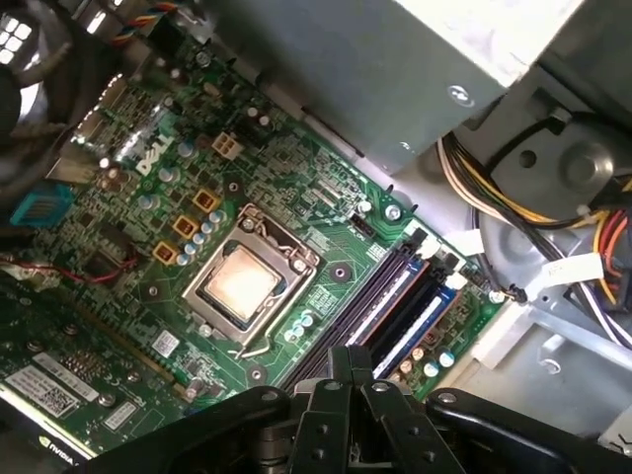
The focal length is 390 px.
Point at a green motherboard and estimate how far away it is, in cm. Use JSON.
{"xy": [211, 172], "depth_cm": 21.4}
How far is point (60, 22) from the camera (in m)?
0.129
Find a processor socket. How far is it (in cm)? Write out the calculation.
Position in the image: (249, 283)
Edge pixels: (215, 327), (288, 230)
Span in pixels = √((288 − 215)² + (327 − 230)²) = 121 px
Physical span ≈ 6.7 cm
Distance from the camera = focal length × physical span / span in pixels = 390 × 6.7 / 121 = 21.6 cm
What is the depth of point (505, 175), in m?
0.216
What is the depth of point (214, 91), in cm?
20.9
